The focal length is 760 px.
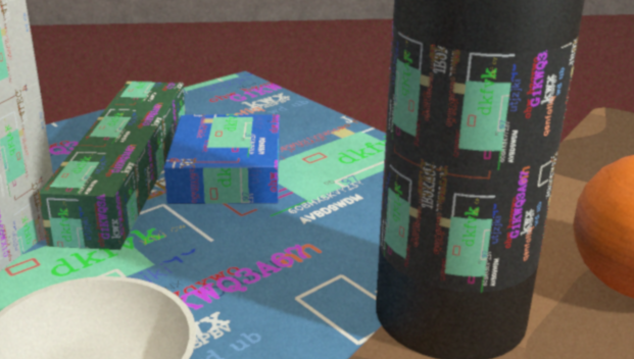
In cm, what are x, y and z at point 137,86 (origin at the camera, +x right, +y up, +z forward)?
(-13.5, 7.0, 57.1)

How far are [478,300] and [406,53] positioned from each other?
11.5 centimetres

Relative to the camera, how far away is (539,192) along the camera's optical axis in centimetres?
32.8

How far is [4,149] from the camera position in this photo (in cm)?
40.3

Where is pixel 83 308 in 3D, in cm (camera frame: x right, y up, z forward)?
(-11.4, -6.3, 37.0)

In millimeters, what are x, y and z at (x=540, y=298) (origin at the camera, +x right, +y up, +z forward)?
(117, -62, 405)

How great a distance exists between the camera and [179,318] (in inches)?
13.93

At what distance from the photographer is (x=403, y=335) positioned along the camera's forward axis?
0.366 m

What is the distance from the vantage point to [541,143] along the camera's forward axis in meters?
0.315

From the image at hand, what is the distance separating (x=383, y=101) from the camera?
9.170ft

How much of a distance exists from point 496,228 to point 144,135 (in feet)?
0.841

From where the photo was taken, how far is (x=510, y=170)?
1.031 feet

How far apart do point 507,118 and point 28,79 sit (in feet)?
0.848

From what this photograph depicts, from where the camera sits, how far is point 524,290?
35.3cm

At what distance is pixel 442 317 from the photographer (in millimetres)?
350
